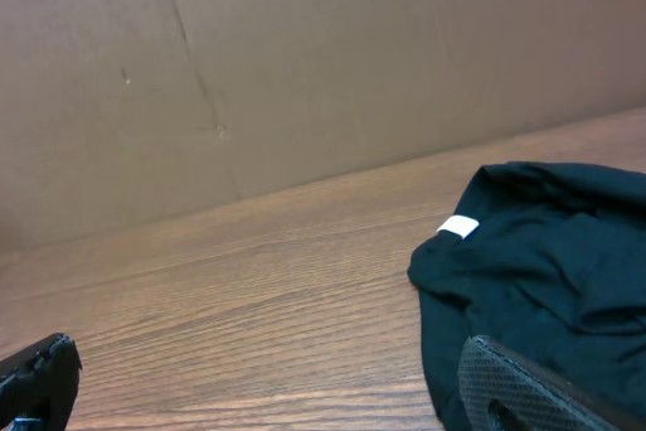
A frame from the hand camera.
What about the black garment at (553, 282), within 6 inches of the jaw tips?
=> No.
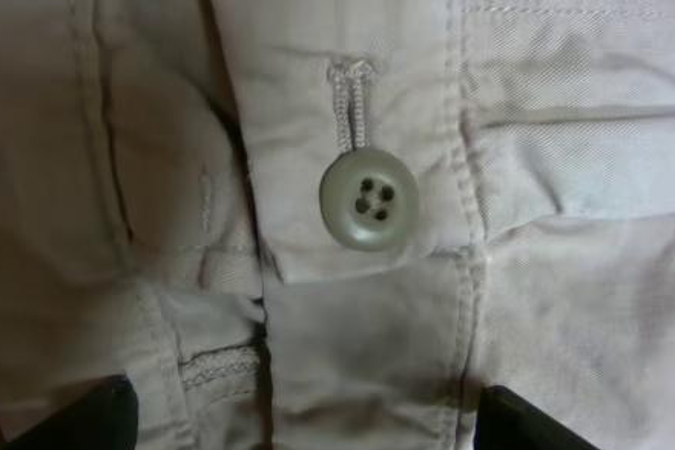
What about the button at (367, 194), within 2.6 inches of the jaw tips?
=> Yes.
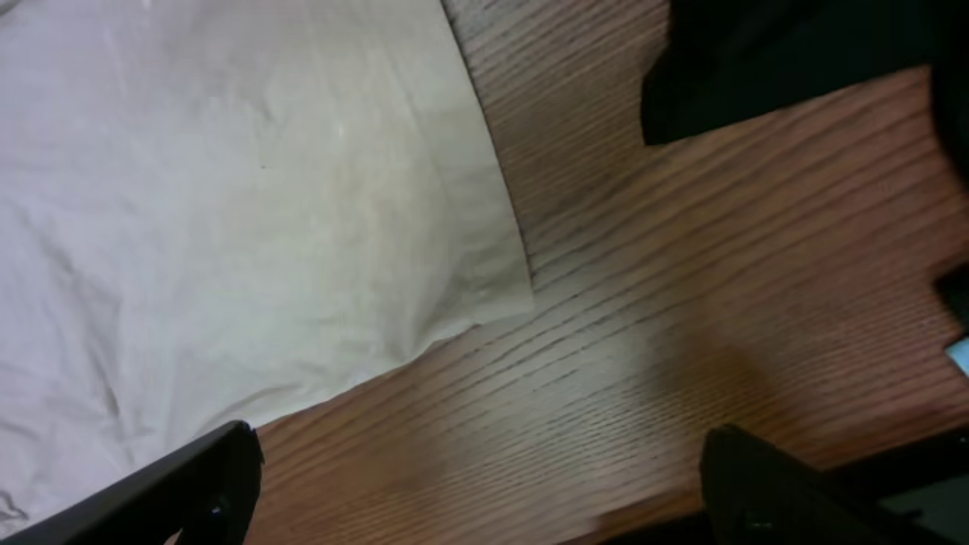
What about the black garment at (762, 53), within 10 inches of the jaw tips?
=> Yes.
